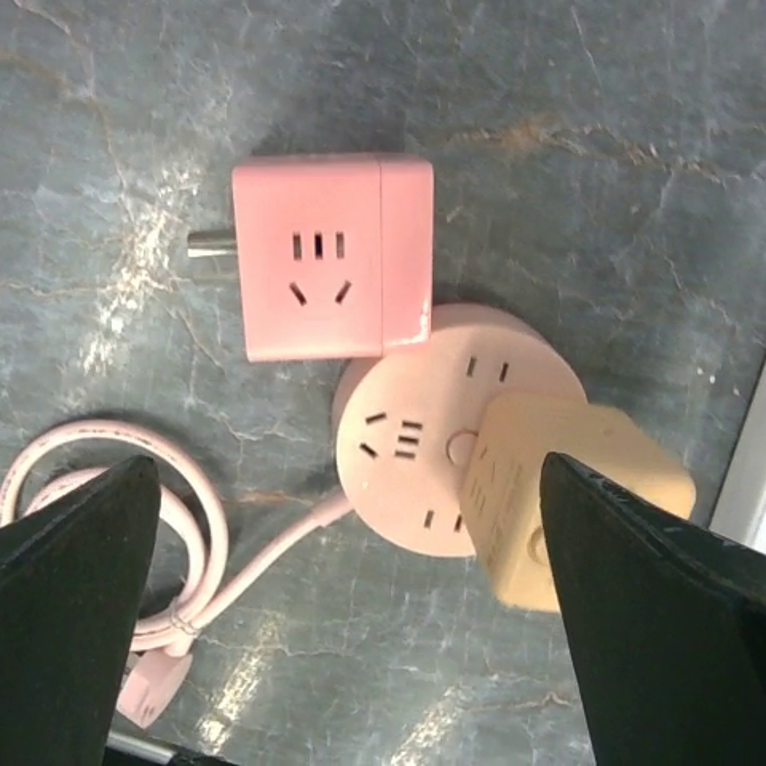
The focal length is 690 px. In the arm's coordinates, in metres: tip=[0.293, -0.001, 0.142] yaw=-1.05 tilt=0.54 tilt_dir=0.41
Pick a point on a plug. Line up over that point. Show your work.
Plug: pixel (332, 211)
Spot straight below the gripper: (332, 365)
Error right in the image: about 0.001 m
Error up in the image: about 0.048 m
Image right, in the arm's axes = (cos(yaw), sin(yaw)) = (cos(-1.05), sin(-1.05)) = (0.498, -0.867)
Image up, in the arm's axes = (-sin(yaw), cos(yaw)) = (0.867, 0.498)
Move = error right * image right + error up * image up = 0.001 * (0.498, -0.867) + 0.048 * (0.867, 0.498) = (0.042, 0.023) m
Target = tip + move = (0.293, -0.001) + (0.042, 0.023) = (0.335, 0.022) m
Distance to move = sqrt(0.042^2 + 0.023^2) = 0.048 m
Lined up to begin with (within 0.02 m)? 0.048 >= 0.02, so no
